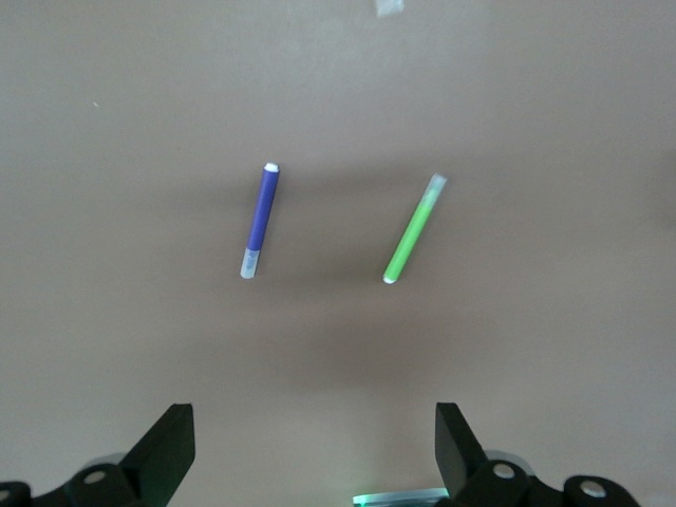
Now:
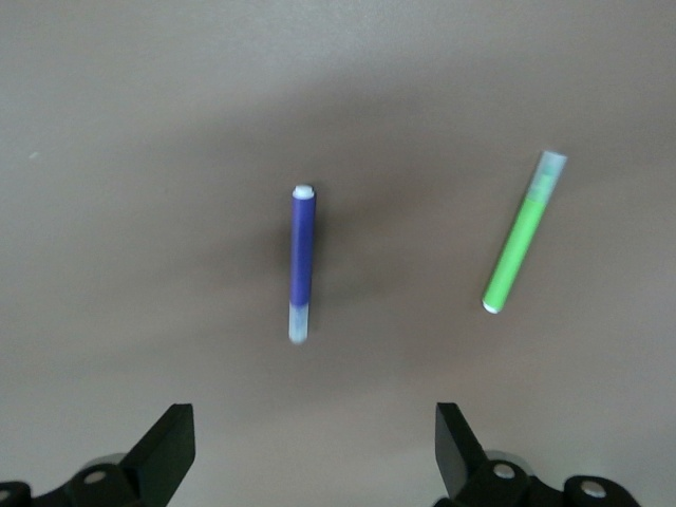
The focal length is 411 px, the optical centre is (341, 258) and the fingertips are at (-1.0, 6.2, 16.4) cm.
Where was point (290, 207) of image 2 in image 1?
[261, 176]
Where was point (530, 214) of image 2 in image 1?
[420, 215]
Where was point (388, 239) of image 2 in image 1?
[324, 214]
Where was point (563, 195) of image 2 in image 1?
[444, 206]
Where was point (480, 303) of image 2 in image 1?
[382, 274]
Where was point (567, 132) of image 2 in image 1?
[450, 163]
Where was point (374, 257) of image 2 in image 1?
[312, 225]
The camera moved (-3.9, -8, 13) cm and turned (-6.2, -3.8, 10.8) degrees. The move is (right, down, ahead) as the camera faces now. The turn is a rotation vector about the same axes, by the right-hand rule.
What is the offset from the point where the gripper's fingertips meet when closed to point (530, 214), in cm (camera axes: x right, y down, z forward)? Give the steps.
Same point in image 1: (420, 215)
Lens distortion: small
Without the rotation = (420, 215) rotated by (6.2, 3.8, -10.8) degrees = (436, 151)
Parallax in x = 436 - 530 = -94 px
Pixels from centre = 436 - 341 = 95 px
Depth = (focal length * move right - pixels from centre * move ahead) / parallax = (411 * (-3.9) - 95 * 13) / (-94) = (-1602.9 - 1235) / (-94) = -2837.9 / (-94) = 30.2 cm
Right of the camera = (x - centre x) * depth / focal length = (530 - 341) * 30.2 / 411 = 13.9 cm
Down from the camera = (y - centre y) * depth / focal length = (214 - 258) * 30.2 / 411 = -3.2 cm
From the fingertips = (right, down, depth) - fingertips = (13.9, -3.2, 30.2) - (-1.0, 6.2, 16.4) = (14.9, -9.4, 13.8) cm
Between the fingers? no
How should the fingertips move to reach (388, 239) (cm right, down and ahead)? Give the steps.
Same point in image 1: (324, 214)
Lens distortion: small
Without the rotation = (324, 214) rotated by (6.2, 3.8, -10.8) degrees = (339, 170)
Parallax in y = 170 - 239 = -69 px
Pixels from centre = 170 - 258 = -88 px
Depth = (focal length * move down - pixels from centre * move ahead) / parallax = (411 * (-8) - (-88) * 13) / (-69) = (-3288 - (-1144)) / (-69) = -2144 / (-69) = 31.1 cm
Right of the camera = (x - centre x) * depth / focal length = (388 - 341) * 31.1 / 411 = 3.6 cm
Down from the camera = (y - centre y) * depth / focal length = (239 - 258) * 31.1 / 411 = -1.4 cm
From the fingertips = (right, down, depth) - fingertips = (3.6, -1.4, 31.1) - (-1.0, 6.2, 16.4) = (4.6, -7.6, 14.7) cm
Between the fingers? no
